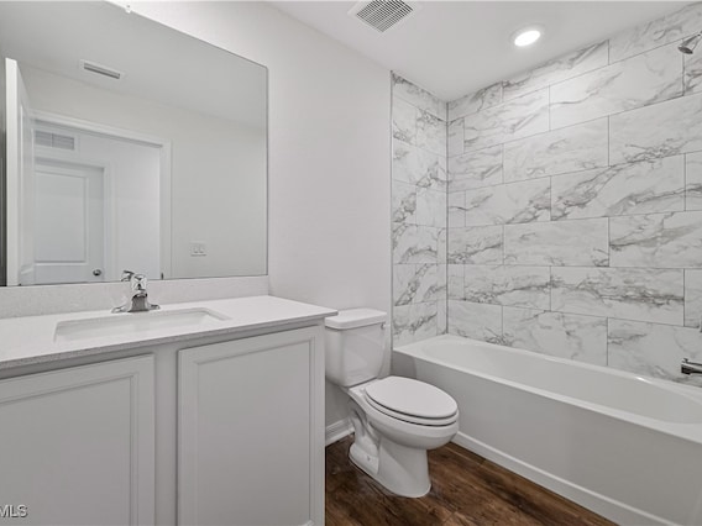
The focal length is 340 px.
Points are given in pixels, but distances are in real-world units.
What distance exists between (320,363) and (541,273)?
5.86 ft

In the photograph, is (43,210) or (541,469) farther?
(541,469)

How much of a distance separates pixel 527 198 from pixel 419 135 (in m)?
0.90

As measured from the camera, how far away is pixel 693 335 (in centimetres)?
181

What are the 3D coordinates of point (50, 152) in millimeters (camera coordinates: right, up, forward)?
(-1095, 402, 1184)

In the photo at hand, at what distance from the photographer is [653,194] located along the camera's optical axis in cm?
193

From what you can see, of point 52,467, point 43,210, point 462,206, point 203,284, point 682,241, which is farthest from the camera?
point 462,206

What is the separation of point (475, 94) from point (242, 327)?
8.55ft

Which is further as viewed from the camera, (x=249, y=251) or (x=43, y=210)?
(x=249, y=251)

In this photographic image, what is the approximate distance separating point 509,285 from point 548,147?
967 millimetres

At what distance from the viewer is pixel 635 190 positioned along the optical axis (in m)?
1.98

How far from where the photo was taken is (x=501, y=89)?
2.54 m

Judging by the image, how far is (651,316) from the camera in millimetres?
1935

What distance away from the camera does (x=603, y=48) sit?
6.83 ft

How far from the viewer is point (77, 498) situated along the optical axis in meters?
0.79

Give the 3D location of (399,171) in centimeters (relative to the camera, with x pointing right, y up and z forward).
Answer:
(35, 67, 247)

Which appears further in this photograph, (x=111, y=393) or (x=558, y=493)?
(x=558, y=493)

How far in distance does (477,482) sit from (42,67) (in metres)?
2.58

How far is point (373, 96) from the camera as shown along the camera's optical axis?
2.29 meters

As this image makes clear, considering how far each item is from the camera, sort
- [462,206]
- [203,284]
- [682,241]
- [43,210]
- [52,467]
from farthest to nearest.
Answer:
[462,206] > [682,241] > [203,284] > [43,210] > [52,467]

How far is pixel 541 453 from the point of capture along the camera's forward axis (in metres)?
1.74

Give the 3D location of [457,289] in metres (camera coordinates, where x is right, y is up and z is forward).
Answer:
(0.87, -0.22, 2.81)

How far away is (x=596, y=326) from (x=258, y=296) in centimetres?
201
